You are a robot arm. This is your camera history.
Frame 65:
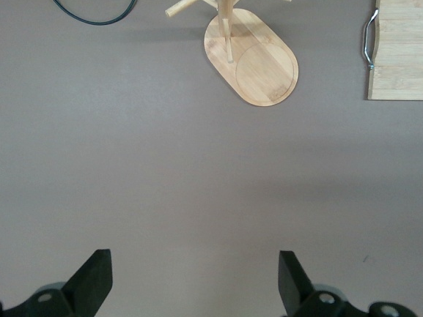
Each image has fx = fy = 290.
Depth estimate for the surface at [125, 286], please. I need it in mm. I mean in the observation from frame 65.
679 mm
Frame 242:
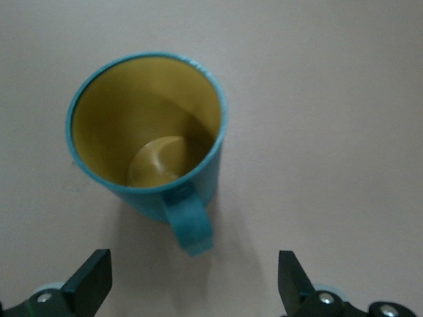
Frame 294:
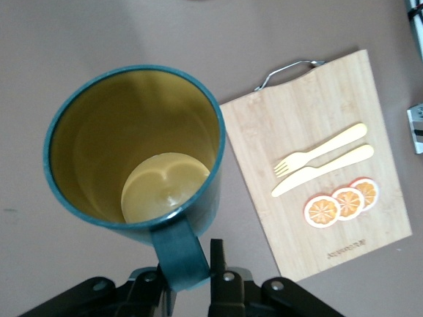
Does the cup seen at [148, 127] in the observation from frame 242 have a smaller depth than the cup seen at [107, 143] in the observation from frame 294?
No
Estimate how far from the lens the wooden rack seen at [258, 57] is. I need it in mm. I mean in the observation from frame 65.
584 mm
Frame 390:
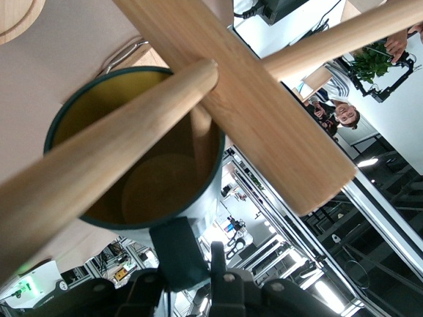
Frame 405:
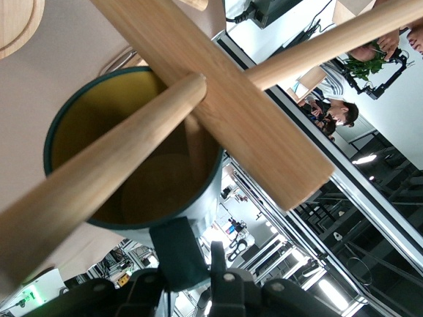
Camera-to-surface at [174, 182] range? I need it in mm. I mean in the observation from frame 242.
133 mm
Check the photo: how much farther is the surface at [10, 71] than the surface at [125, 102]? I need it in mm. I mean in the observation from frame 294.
245 mm
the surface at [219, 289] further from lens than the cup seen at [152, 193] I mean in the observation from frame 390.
No
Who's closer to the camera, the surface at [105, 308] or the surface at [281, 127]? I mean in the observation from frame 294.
The surface at [105, 308]
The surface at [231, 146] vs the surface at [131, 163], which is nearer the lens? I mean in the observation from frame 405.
The surface at [131, 163]
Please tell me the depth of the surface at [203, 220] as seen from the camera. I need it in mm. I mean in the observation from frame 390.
142 mm
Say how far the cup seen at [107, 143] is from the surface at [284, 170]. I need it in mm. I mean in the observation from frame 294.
328 mm
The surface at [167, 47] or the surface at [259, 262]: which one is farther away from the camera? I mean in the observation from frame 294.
The surface at [259, 262]
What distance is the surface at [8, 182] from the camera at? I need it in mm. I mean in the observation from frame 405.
481 mm
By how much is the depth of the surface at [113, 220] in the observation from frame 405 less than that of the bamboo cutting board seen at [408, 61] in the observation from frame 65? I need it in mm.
416 mm
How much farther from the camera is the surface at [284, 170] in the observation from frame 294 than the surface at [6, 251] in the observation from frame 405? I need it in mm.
394 mm
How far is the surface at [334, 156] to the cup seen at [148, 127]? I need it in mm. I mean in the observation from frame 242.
156 mm
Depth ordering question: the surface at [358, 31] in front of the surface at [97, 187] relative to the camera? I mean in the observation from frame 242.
No
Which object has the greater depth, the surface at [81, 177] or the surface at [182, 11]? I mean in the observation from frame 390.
The surface at [182, 11]
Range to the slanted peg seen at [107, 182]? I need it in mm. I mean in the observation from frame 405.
62 mm
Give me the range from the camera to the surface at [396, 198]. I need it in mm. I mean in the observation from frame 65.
623 mm
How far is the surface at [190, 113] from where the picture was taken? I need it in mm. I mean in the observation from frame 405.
108 mm
